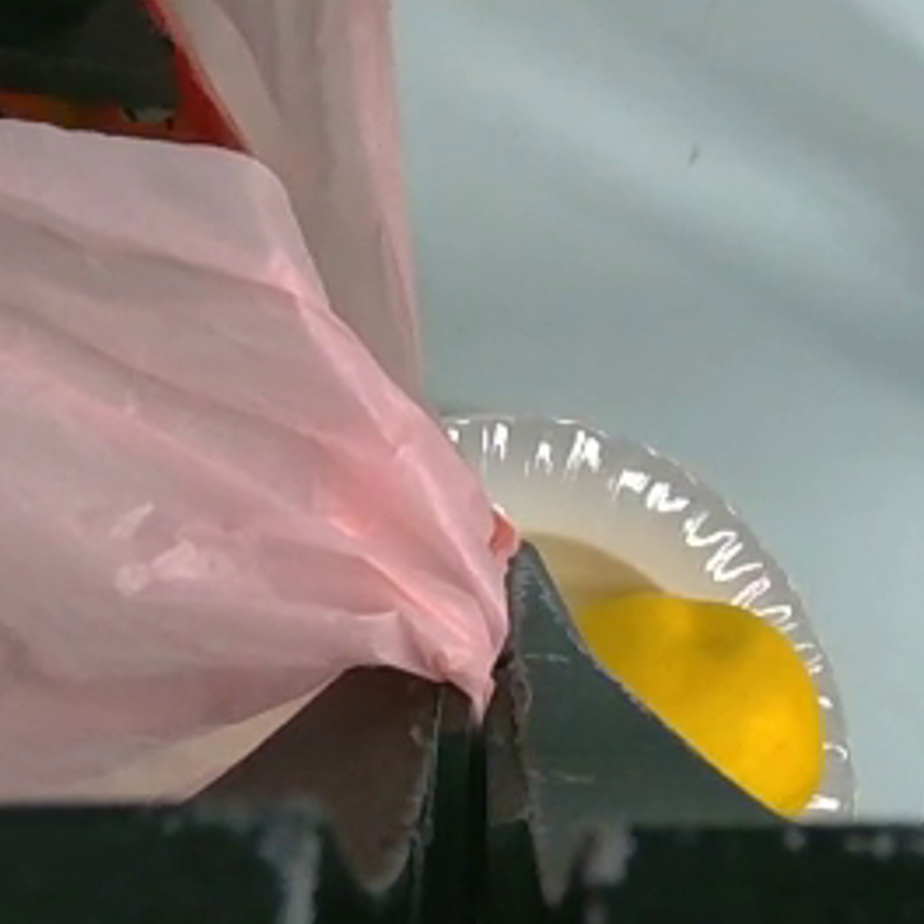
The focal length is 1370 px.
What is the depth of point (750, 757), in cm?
33.4
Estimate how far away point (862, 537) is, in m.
0.469
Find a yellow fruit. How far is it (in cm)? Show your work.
Location: (712, 666)
Edges: (632, 596), (820, 764)
Apparent span = sqrt((820 - 632)^2 + (764 - 596)^2) = 252 px
Real span ≈ 6.3 cm
Depth = focal length * real span / apparent span = 1370 * 6.3 / 252 = 34.2 cm
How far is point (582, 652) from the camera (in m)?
0.112
